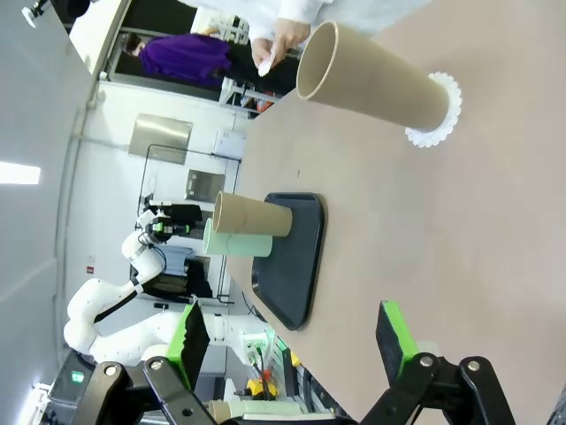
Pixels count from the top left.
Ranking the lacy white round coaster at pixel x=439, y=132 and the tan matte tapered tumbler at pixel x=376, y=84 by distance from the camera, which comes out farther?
the lacy white round coaster
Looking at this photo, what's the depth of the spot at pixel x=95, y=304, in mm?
952 mm
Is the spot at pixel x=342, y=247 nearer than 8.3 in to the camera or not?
no
